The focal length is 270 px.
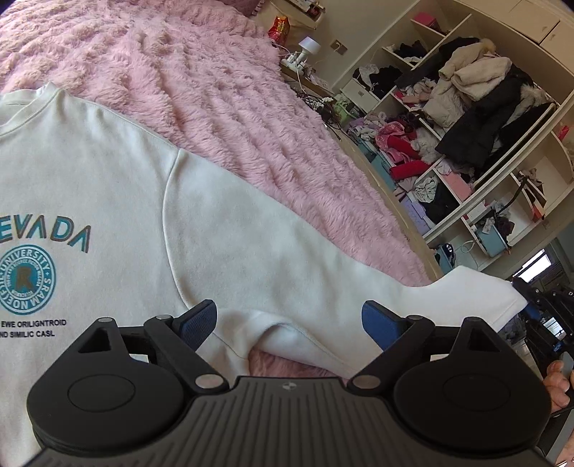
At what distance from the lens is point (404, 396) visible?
0.166 ft

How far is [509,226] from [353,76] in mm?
1979

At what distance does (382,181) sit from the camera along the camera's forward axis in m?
1.064

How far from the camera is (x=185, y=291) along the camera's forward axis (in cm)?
15.7

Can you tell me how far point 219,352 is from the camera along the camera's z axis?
148 millimetres

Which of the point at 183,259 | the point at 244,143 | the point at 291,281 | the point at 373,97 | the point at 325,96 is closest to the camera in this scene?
the point at 183,259

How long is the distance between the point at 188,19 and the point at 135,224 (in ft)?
4.036

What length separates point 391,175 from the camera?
5.998 feet

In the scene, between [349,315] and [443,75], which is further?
[443,75]

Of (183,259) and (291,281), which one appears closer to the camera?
(183,259)

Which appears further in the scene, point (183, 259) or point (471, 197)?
point (471, 197)

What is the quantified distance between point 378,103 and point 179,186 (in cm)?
236.0

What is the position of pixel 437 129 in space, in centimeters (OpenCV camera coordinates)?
(114.5, -84.2, 168.4)

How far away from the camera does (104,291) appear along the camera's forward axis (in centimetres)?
12.8

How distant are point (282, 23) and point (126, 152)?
1675mm

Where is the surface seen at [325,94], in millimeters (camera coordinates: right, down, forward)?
(198, -763, 1251)

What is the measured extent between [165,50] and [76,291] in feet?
1.814

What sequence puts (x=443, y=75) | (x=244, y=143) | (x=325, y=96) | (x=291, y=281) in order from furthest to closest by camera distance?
1. (x=443, y=75)
2. (x=325, y=96)
3. (x=244, y=143)
4. (x=291, y=281)

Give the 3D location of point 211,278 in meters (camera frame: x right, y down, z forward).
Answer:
(-0.053, 0.027, 0.179)

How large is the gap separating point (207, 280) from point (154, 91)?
27.1 centimetres

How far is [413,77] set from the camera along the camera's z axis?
70.82 inches

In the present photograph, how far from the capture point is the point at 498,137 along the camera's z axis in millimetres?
1253

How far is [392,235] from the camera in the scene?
444 millimetres
